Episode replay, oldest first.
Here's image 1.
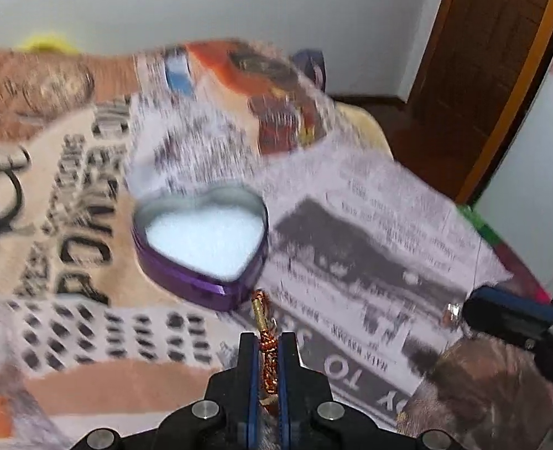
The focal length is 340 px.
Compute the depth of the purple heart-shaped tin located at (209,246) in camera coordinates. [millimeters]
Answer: 235
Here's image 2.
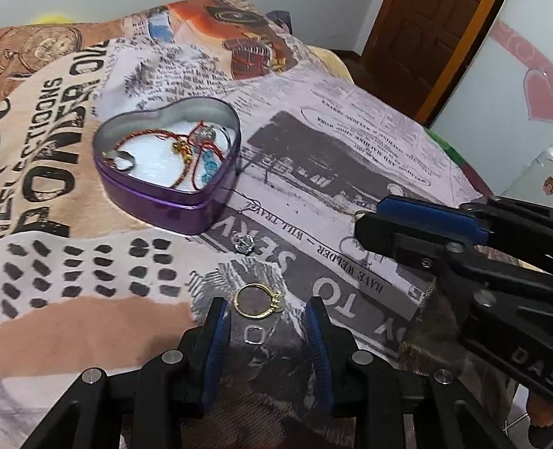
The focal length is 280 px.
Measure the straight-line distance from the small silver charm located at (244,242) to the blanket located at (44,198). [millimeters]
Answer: 133
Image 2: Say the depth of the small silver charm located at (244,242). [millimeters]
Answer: 155
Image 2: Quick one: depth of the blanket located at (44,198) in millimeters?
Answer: 127
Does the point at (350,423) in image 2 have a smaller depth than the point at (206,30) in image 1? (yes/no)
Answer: Yes
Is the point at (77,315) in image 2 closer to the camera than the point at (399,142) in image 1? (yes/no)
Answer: Yes
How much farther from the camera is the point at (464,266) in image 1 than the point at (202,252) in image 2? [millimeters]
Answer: 135
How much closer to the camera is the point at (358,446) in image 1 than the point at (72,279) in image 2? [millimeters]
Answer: 48
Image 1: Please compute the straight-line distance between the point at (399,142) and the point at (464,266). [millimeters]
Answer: 1715
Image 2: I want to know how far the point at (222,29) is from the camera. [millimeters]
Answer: 458
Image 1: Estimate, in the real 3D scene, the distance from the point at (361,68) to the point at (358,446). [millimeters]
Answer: 2097
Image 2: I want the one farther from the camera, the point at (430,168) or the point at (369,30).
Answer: point at (369,30)
